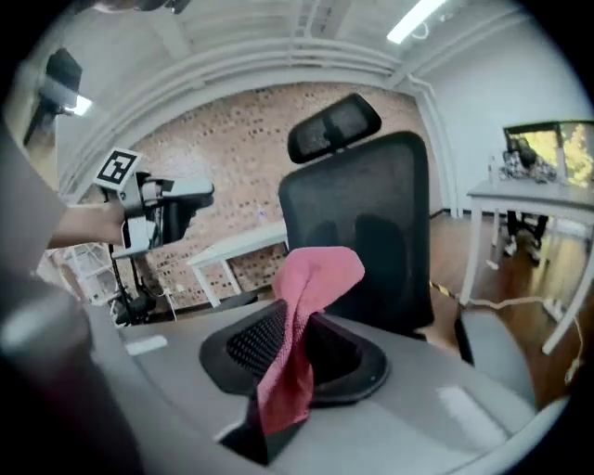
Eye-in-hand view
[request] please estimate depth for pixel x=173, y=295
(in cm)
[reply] That's 136 cm.
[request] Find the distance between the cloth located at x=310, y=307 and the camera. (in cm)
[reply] Estimated at 10 cm.
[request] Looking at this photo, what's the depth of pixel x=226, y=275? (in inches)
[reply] About 58 in from the camera.
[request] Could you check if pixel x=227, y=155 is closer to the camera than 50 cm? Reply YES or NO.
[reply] NO
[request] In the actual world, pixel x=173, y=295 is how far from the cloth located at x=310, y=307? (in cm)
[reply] Around 218 cm, point to point.
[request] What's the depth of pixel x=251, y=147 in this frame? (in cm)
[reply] I'd say 128 cm.
